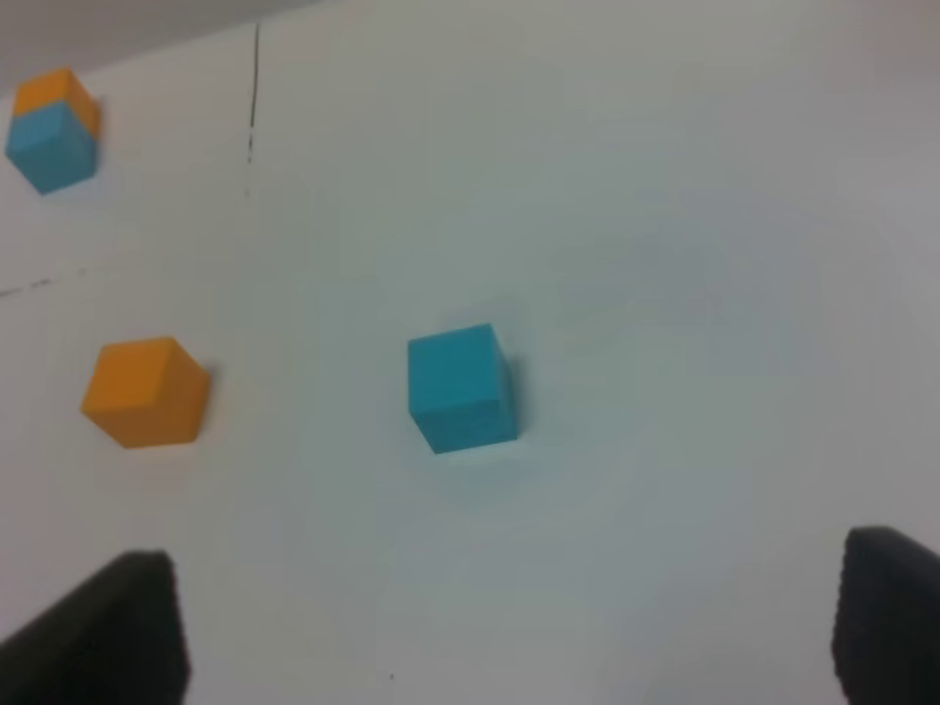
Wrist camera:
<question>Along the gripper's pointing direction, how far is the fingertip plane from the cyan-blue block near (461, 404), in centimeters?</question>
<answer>About 22.7 cm.</answer>
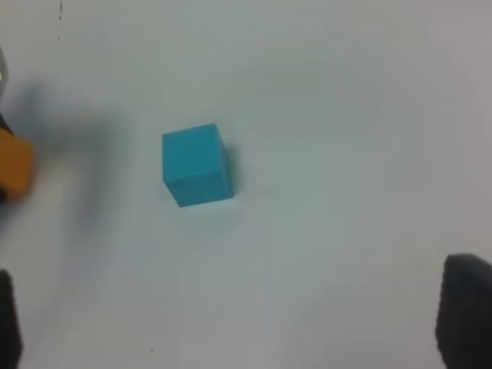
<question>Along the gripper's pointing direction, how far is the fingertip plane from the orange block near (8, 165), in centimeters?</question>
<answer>About 27.7 cm.</answer>
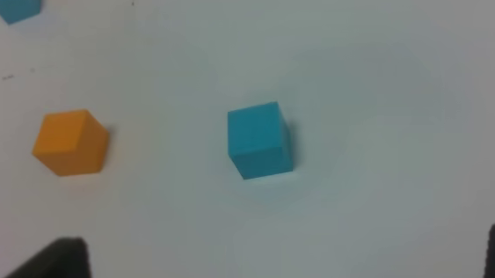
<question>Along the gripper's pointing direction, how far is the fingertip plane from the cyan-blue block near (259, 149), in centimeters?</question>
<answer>About 22.7 cm.</answer>
